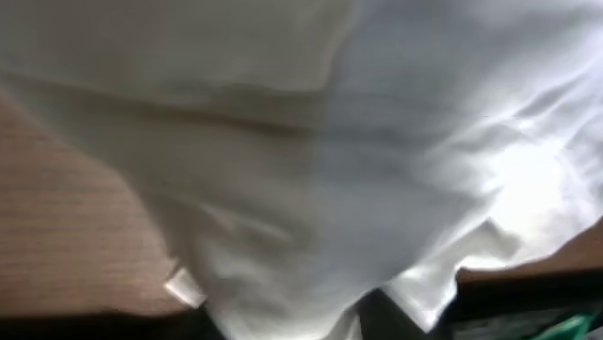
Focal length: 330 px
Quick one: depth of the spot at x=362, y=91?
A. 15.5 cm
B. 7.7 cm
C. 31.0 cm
B
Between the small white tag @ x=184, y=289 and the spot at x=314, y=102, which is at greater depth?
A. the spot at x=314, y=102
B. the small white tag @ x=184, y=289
B
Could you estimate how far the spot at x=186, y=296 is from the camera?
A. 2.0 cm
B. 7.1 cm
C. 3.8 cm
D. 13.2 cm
D
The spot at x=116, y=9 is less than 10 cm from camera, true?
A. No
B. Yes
B
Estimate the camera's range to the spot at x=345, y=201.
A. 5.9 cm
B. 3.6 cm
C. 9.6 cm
C
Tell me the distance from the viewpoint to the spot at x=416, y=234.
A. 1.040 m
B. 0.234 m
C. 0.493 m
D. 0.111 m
D
